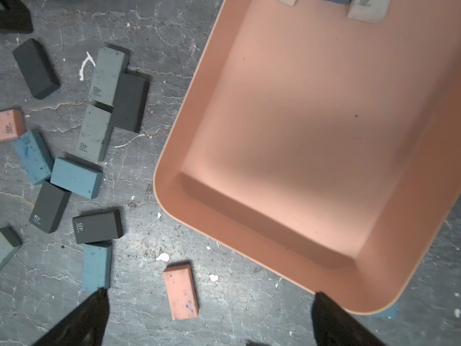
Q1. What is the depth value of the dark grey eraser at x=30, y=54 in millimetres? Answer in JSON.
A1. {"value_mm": 191}

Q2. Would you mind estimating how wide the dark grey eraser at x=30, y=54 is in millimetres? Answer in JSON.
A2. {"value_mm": 28}

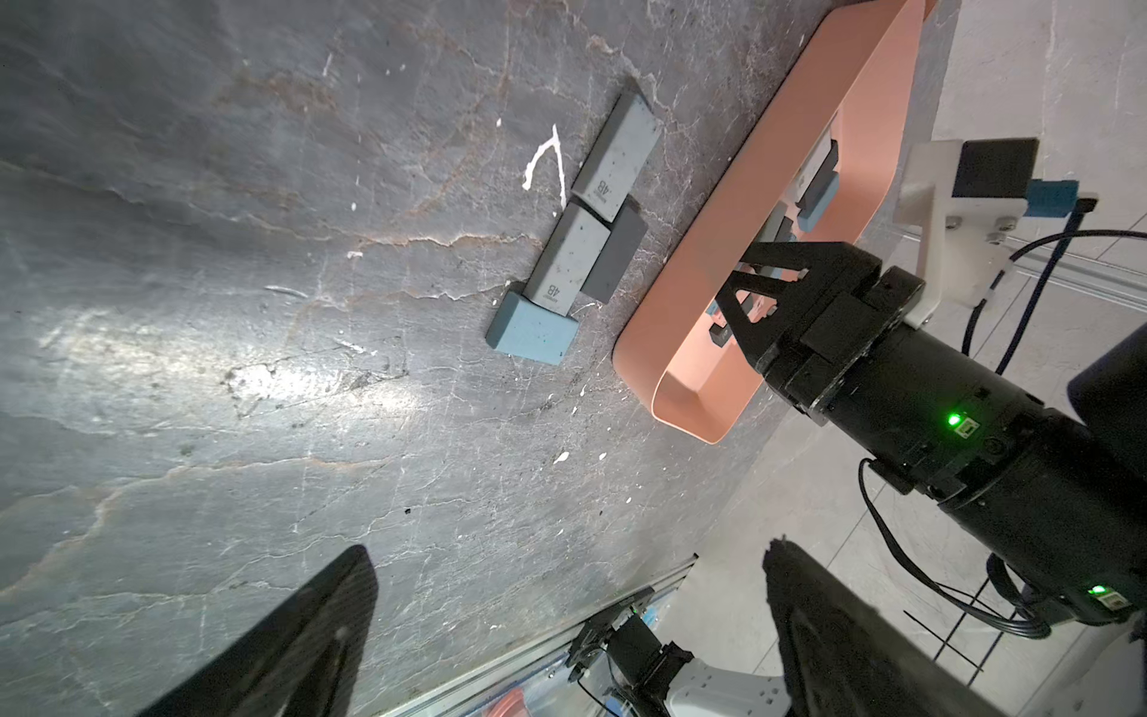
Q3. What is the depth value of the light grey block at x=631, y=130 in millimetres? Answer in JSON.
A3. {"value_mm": 169}

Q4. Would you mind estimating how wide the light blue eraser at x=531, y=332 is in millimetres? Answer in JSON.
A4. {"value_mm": 24}

